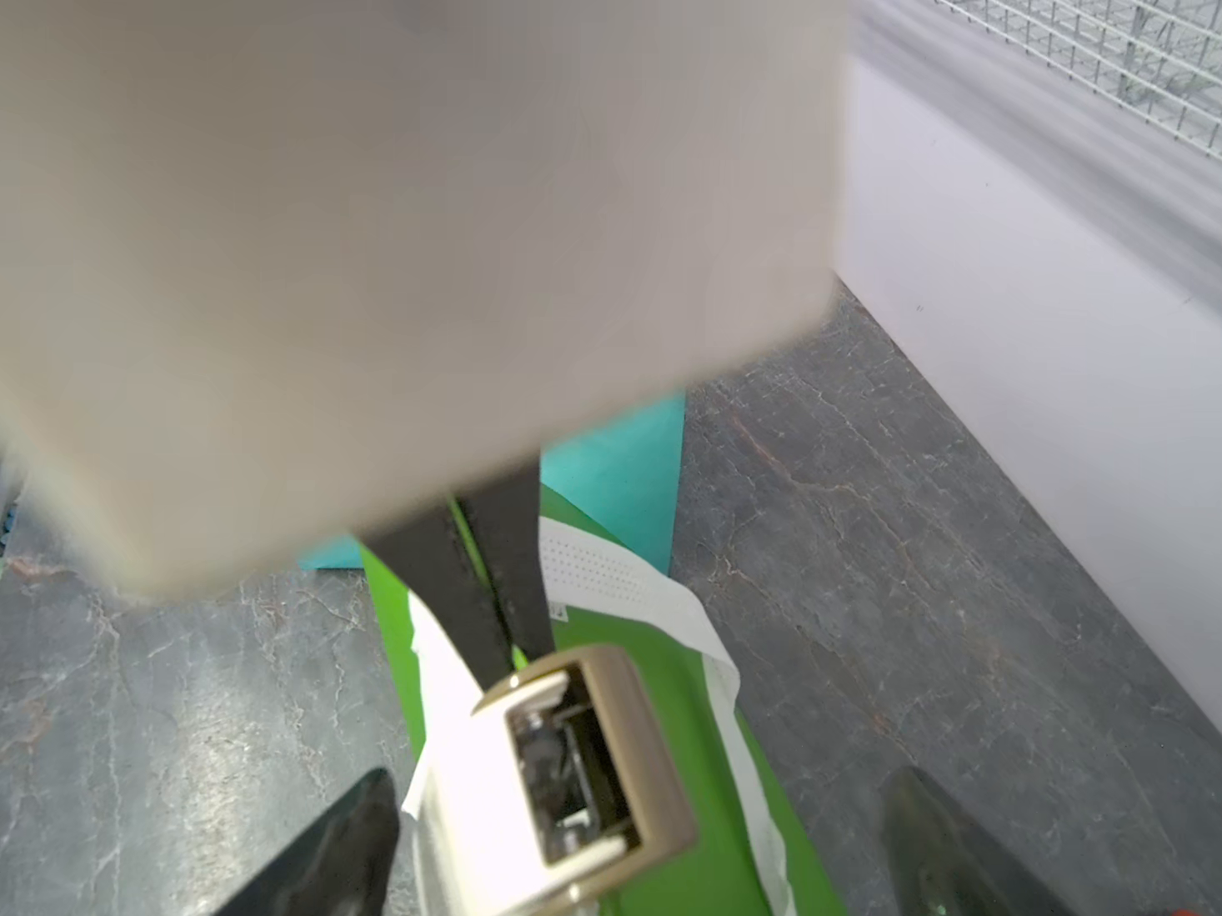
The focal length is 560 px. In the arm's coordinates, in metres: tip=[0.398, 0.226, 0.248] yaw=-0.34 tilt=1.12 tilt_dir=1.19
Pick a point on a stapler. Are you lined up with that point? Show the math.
Stapler: pixel (578, 778)
Going straight down, the gripper lands at: (641, 806)
Error right in the picture ≈ -0.011 m
Error up in the picture ≈ -0.001 m
Picture right, in the arm's axes = (cos(yaw), sin(yaw)) = (cos(-0.34), sin(-0.34)) = (0.943, -0.333)
Picture up, in the arm's axes = (-sin(yaw), cos(yaw)) = (0.333, 0.943)
Move = error right × picture right + error up × picture up = -0.011 × (0.943, -0.333) + (-0.001) × (0.333, 0.943) = (-0.011, 0.003) m
Goal = tip + move = (0.398, 0.226) + (-0.011, 0.003) = (0.387, 0.229) m
Length of the move = √((-0.011)² + 0.003²) = 0.011 m
Lined up (within 0.02 m)? 0.011 < 0.02, so yes
